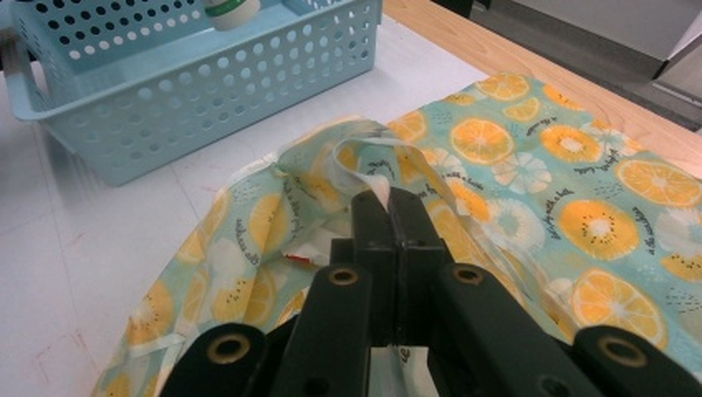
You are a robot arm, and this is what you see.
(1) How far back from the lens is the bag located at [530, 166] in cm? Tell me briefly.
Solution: Looks like 27.5 cm.
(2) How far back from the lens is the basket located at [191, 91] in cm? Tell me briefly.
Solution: Looks like 26.9 cm.
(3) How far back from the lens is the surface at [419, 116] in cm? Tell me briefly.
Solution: Looks like 31.2 cm.
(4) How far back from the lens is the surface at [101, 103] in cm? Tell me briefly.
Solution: Looks like 23.7 cm.
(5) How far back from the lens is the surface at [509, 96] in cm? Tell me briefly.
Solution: Looks like 31.9 cm.
